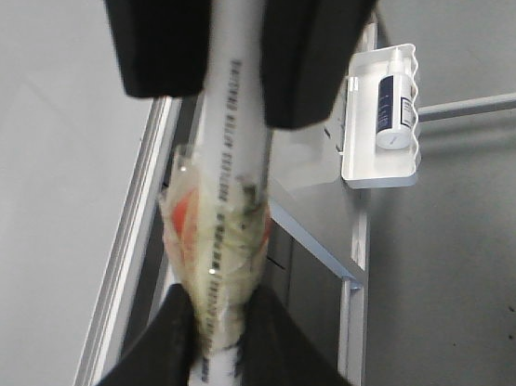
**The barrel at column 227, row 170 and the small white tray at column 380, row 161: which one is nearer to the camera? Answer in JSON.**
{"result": "barrel"}

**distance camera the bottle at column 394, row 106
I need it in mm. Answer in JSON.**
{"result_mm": 551}

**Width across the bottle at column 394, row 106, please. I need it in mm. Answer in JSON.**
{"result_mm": 38}

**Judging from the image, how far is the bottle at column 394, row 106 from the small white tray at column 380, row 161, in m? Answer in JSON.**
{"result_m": 0.07}

